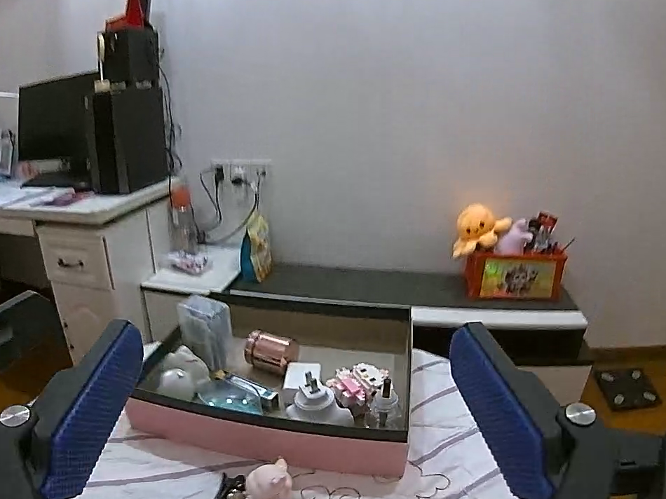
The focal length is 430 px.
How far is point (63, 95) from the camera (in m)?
1.54
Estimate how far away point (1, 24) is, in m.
1.75
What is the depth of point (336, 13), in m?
1.37
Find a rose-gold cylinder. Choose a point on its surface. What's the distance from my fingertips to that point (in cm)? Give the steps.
Where the fingertips would meet: at (297, 330), depth ≈ 12.9 cm
Rose-gold cylinder: at (268, 352), depth ≈ 46.6 cm
Ahead = object depth - fingertip depth = 46.6 - 12.9 = 33.7 cm
Right of the fingertips ≈ -2.9 cm
Down from the fingertips ≈ 12.1 cm
Total distance = √(ahead² + right² + down²) = √(33.7² + (-2.9)² + 12.1²) = 35.9 cm
